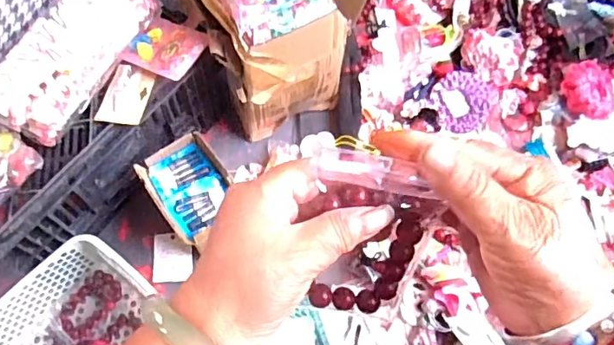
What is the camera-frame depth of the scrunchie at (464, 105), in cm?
86.4
